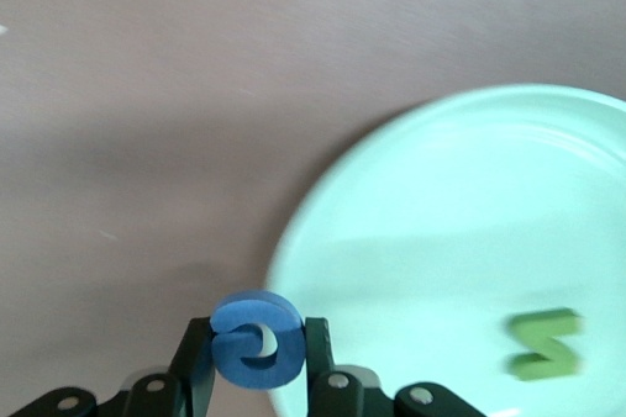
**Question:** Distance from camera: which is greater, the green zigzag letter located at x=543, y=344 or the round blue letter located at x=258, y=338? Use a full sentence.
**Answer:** Comparing the green zigzag letter located at x=543, y=344 with the round blue letter located at x=258, y=338, the object at greater depth is the green zigzag letter.

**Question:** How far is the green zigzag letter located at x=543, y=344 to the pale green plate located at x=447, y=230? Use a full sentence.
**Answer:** The green zigzag letter located at x=543, y=344 and the pale green plate located at x=447, y=230 are 0.069 metres apart.

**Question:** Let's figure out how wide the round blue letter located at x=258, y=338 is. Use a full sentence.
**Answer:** The width across the round blue letter located at x=258, y=338 works out to 0.029 metres.

